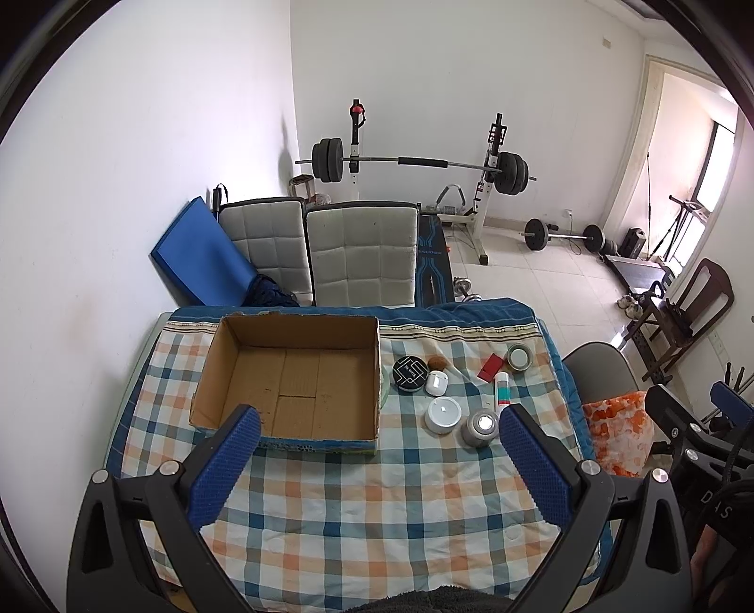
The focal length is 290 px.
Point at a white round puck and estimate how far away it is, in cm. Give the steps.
Pixel: (443, 414)
Edge pixels: (430, 430), (455, 399)
Size in the image = sqrt((455 - 430)^2 + (430 - 399)^2) = 40 px
Physical size: about 7.6 cm
Distance from the camera = focal length * physical size / size in the image = 290 * 7.6 / 40 = 55.1 cm
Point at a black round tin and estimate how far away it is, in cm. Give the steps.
Pixel: (408, 373)
Edge pixels: (410, 355), (410, 392)
Size in the image = 392 - 355 = 37 px
Physical size: about 7.8 cm
Distance from the camera = focal length * physical size / size in the image = 290 * 7.8 / 37 = 61.1 cm
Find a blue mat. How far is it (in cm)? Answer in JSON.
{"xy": [203, 254], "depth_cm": 84.3}
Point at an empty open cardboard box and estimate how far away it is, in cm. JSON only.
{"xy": [292, 377], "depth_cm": 58.6}
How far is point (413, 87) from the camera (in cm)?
155.0
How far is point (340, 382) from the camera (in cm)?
58.4
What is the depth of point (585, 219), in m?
2.263
